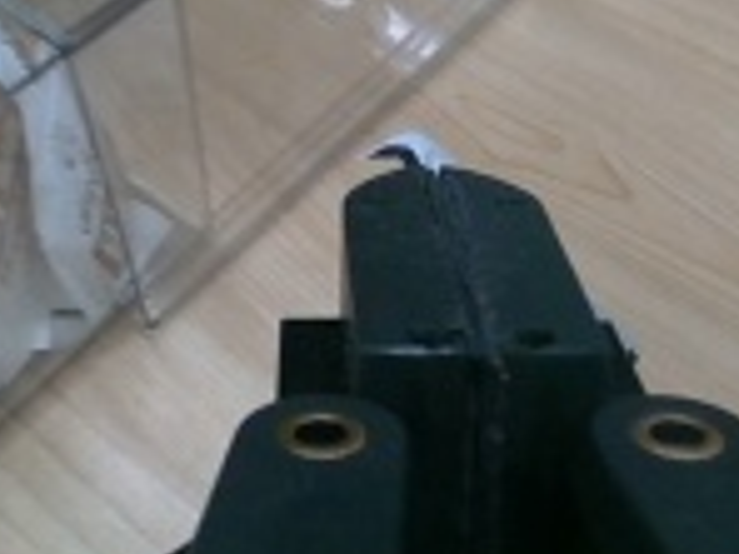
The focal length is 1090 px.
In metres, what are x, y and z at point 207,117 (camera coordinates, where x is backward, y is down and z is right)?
(-0.257, -0.038, -0.039)

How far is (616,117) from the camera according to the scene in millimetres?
332

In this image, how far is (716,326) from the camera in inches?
11.61

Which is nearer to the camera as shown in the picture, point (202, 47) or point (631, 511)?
point (631, 511)

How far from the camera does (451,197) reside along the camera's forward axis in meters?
0.12

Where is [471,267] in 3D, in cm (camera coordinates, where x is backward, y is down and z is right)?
(-9.5, -0.1, 0.9)

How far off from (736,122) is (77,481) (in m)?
0.22

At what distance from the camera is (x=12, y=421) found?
278 millimetres

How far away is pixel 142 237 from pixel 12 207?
0.122ft

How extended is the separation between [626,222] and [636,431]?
0.25 meters

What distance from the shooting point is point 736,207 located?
0.32 meters

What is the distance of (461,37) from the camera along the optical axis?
1.146 feet

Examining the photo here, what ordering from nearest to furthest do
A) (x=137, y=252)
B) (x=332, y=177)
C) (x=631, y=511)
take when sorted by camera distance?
1. (x=631, y=511)
2. (x=137, y=252)
3. (x=332, y=177)

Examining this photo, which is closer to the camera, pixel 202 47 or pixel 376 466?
pixel 376 466

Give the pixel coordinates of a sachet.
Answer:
(416, 152)

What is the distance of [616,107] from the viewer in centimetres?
33.5

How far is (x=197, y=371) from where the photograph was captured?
11.25 inches

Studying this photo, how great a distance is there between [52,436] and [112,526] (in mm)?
29
